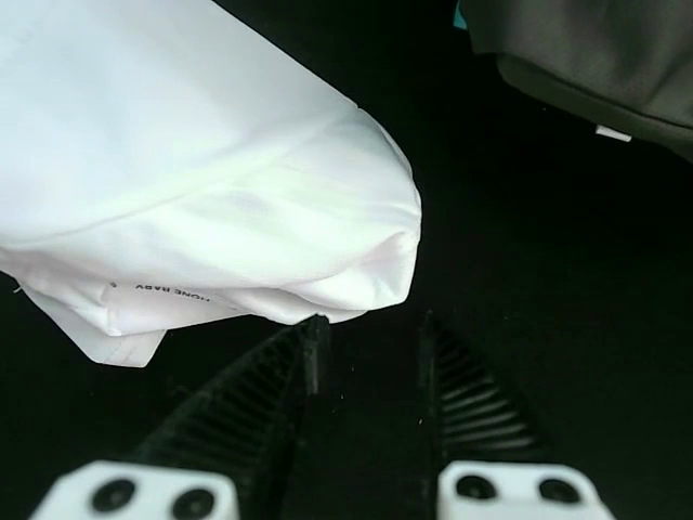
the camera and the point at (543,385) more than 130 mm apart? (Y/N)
Y
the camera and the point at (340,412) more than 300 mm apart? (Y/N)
N
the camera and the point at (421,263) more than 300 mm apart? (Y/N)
N
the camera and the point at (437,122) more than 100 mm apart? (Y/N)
Y
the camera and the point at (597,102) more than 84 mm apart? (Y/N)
Y
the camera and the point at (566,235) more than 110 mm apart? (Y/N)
Y
